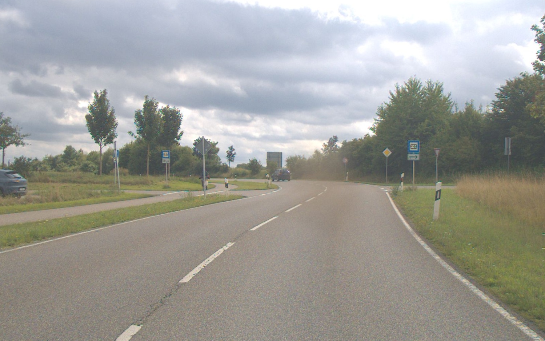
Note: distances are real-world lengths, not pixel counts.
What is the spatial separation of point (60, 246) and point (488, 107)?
47.9m

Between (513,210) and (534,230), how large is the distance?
13.8 feet

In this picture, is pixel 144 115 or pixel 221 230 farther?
pixel 144 115

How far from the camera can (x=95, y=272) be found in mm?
8035

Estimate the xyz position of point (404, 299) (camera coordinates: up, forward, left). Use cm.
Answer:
(-141, 684, -152)

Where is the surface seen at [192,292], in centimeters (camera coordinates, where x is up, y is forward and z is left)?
(-139, 705, 96)

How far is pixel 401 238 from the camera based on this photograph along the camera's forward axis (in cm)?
1232

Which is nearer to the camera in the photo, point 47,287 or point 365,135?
point 47,287

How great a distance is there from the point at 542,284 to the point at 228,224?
8.60m

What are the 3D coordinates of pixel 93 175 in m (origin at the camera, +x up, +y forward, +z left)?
(-0.40, 51.41, 15.80)

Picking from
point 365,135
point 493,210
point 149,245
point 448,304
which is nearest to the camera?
point 448,304

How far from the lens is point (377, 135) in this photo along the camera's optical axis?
2494 inches

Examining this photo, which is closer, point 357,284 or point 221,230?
point 357,284

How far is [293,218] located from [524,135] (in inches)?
1372

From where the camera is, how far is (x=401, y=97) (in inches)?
2238

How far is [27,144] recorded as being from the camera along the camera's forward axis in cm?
4874

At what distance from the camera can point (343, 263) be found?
9139 millimetres

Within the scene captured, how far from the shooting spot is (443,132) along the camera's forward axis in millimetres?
52209

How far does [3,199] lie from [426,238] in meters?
20.3

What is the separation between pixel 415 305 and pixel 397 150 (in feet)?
168

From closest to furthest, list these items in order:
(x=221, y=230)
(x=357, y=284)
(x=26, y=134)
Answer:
(x=357, y=284), (x=221, y=230), (x=26, y=134)

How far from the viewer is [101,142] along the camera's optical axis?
51370mm

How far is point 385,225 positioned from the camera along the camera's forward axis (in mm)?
14700
